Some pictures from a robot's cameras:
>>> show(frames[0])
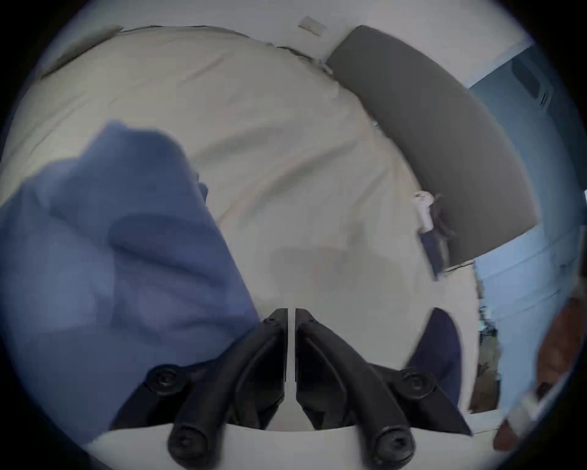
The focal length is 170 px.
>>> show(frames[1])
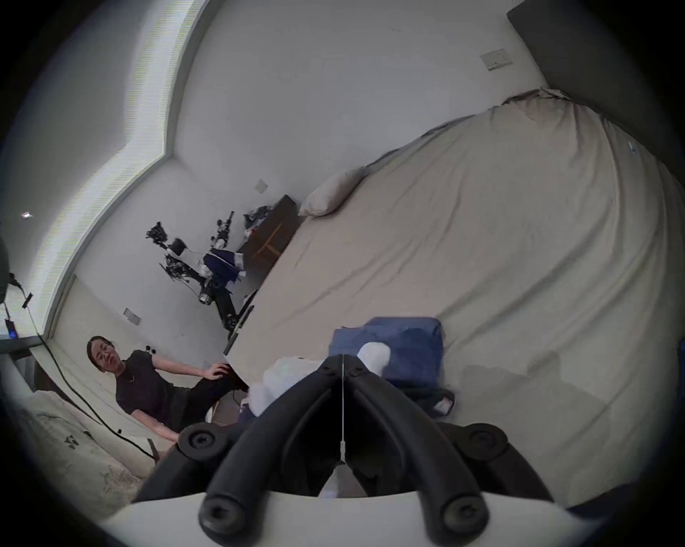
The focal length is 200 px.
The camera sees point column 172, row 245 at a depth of 1201 mm.
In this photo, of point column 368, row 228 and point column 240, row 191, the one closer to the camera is point column 368, row 228.
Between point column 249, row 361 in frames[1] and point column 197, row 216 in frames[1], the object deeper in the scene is point column 197, row 216 in frames[1].
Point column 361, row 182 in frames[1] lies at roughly 1164 mm from the camera.
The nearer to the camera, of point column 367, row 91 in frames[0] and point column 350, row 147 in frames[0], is point column 350, row 147 in frames[0].
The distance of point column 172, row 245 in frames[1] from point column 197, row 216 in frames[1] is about 1002 mm.
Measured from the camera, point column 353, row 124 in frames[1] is 1103 mm away.
